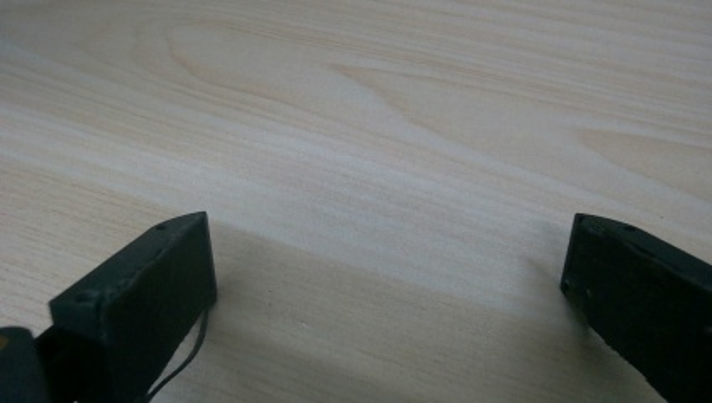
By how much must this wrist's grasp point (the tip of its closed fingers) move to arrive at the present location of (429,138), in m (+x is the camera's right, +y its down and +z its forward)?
(0.016, -0.029, 0.008)

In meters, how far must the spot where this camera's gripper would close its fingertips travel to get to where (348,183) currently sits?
0.02

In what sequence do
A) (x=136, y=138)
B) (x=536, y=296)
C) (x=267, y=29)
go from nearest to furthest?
(x=536, y=296)
(x=136, y=138)
(x=267, y=29)

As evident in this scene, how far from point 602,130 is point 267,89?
116 mm

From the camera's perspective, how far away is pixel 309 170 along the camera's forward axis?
11.5cm

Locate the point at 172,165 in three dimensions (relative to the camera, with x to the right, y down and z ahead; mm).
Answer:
(-58, -12, 116)

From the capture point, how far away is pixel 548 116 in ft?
0.41

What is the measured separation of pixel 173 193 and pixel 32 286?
0.141 feet

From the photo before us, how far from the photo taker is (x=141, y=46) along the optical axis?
0.463 feet

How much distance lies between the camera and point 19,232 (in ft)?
0.35

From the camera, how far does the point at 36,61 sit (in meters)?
0.14

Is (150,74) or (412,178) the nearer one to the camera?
(412,178)

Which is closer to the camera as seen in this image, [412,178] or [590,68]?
[412,178]

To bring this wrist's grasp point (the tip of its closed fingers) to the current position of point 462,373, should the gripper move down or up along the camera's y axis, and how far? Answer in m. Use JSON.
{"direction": "down", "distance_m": 0.033}

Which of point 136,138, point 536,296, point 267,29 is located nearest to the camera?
point 536,296

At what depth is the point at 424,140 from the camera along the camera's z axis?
120 mm

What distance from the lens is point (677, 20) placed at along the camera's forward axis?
14.7cm

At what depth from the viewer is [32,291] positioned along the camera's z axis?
0.321ft

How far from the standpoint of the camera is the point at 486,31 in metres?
0.14

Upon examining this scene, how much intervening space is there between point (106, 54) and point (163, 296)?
0.395ft

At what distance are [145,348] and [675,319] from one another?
89 mm

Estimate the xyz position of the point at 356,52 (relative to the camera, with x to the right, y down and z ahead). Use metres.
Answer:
(0.001, -0.057, 0.139)

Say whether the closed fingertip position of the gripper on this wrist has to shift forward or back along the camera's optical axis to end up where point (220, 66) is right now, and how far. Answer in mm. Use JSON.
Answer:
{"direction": "forward", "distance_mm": 23}

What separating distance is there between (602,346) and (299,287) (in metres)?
0.08

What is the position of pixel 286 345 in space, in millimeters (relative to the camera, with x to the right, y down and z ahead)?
(-17, 36, 91)

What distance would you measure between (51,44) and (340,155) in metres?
0.13

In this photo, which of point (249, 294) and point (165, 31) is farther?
point (165, 31)
